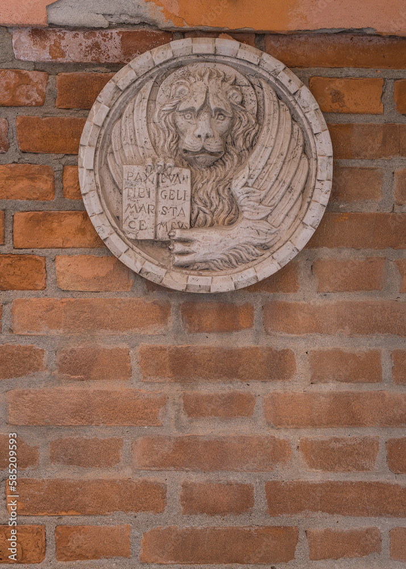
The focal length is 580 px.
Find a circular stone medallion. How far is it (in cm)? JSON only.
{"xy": [205, 164], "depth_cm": 90.4}
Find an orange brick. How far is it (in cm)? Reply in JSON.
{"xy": [85, 407], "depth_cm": 91.9}
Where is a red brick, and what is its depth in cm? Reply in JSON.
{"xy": [85, 44], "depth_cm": 91.0}
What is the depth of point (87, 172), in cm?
89.2
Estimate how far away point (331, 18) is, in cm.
90.8
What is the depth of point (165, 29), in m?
0.907
